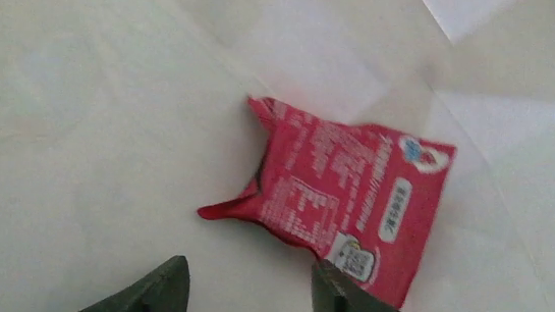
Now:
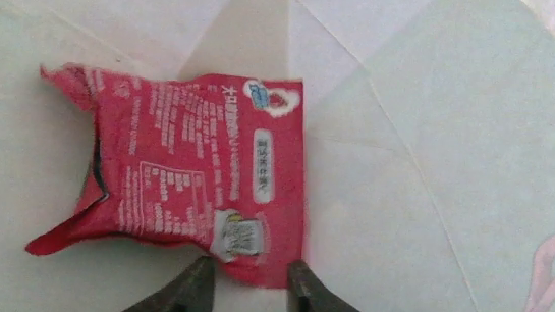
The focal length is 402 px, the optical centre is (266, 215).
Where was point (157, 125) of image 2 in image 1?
moved
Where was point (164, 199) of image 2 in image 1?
moved
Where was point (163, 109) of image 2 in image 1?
moved
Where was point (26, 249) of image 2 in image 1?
moved
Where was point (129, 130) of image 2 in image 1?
moved
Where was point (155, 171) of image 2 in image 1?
moved
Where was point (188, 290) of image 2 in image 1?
on the gripper
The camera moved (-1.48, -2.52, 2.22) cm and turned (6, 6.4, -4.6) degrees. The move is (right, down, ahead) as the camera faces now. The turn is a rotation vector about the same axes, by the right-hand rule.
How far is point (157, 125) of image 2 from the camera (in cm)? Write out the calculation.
In image 1: it moved, so can't triangulate
Estimated depth ≈ 13.2 cm
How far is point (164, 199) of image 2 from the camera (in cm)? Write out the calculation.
In image 1: it moved, so can't triangulate
Estimated depth ≈ 12.8 cm
